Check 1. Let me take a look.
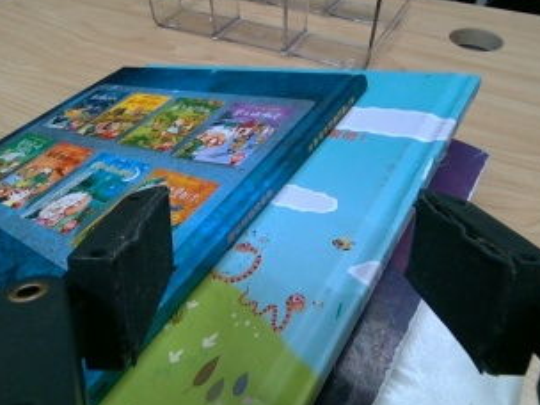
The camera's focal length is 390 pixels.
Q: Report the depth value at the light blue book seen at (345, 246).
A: 133 millimeters
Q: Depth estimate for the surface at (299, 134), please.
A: 182 millimeters
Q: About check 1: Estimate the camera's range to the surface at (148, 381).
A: 111 millimeters
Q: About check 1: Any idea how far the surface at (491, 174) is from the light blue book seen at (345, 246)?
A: 177 millimeters
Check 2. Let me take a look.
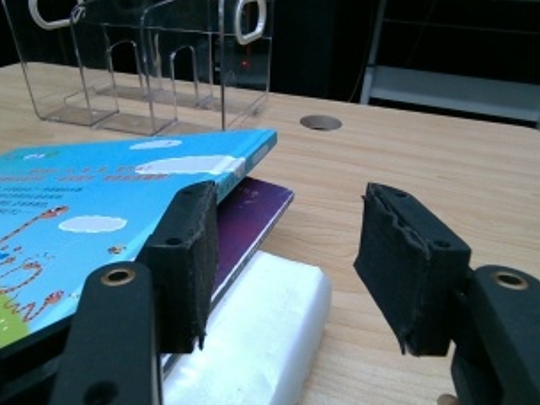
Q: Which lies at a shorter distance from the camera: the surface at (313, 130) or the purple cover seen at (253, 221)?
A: the purple cover seen at (253, 221)
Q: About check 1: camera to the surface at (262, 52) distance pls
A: 371 millimeters
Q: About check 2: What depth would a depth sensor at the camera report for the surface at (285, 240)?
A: 269 millimeters
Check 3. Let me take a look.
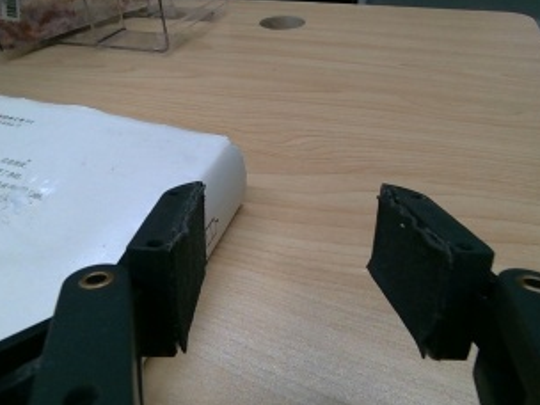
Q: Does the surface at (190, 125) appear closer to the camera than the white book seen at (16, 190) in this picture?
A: nope
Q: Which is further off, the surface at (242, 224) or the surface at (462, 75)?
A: the surface at (462, 75)
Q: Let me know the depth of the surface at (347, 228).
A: 183 millimeters
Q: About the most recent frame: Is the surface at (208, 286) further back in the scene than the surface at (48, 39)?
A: nope
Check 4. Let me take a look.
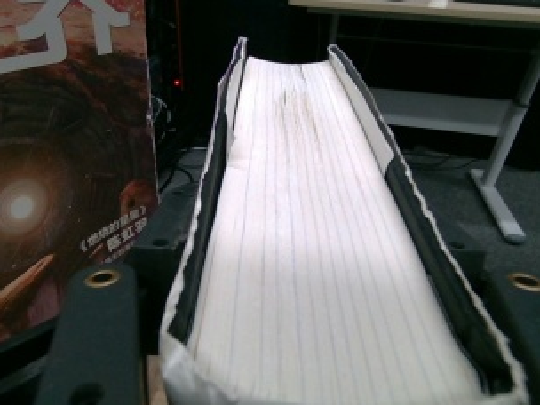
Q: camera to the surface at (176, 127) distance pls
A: 1734 millimeters
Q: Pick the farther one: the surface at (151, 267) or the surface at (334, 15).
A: the surface at (334, 15)
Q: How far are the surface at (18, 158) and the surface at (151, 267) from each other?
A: 93 millimeters
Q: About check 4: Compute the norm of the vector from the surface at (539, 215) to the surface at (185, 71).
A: 1612 millimeters
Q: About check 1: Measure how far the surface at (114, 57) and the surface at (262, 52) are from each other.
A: 145 millimeters
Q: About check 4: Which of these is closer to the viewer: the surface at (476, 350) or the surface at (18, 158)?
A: the surface at (476, 350)
